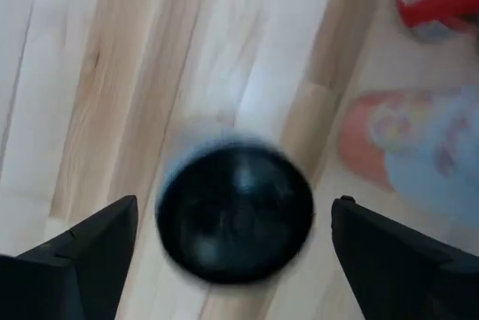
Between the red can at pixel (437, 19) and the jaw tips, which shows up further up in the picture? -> The red can at pixel (437, 19) is further up in the picture.
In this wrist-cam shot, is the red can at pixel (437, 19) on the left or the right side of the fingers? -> Right, that's it.
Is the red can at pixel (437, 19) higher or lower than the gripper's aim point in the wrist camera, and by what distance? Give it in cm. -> You need 7.6 centimeters up.
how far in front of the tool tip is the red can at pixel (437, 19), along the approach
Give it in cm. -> It's 9.5 centimeters.
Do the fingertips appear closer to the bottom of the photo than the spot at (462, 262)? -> No.
